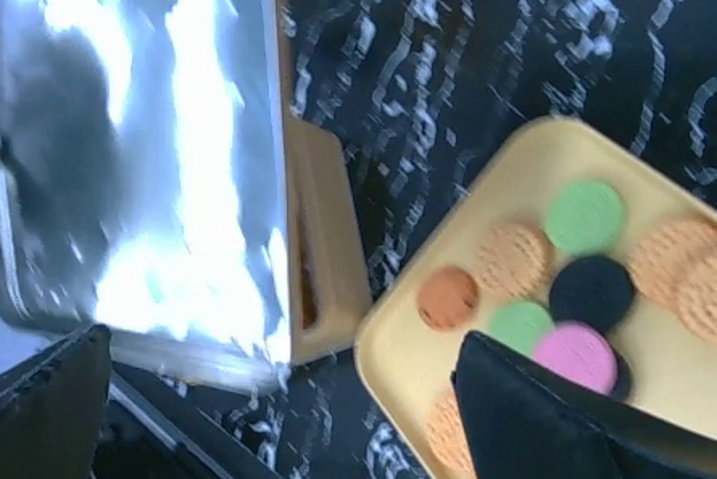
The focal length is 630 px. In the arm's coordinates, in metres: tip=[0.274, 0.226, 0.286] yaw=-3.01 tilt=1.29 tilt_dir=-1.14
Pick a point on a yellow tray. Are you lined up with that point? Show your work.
Yellow tray: at (693, 384)
Where the gripper would land, going straight down: (645, 395)
Gap right in the image ≈ 0.024 m
Gap up in the image ≈ 0.004 m
Image right, in the arm's axes = (cos(yaw), sin(yaw)) = (cos(-3.01), sin(-3.01)) = (-0.991, -0.131)
Image up, in the arm's axes = (-sin(yaw), cos(yaw)) = (0.131, -0.991)
Move = gap right × image right + gap up × image up = 0.024 × (-0.991, -0.131) + 0.004 × (0.131, -0.991) = (-0.023, -0.007) m
Target = tip + move = (0.274, 0.226) + (-0.023, -0.007) = (0.251, 0.219) m
Length of the move = √((-0.023)² + (-0.007)²) = 0.024 m
Lined up (within 0.02 m)? 0.024 ≥ 0.02, so no
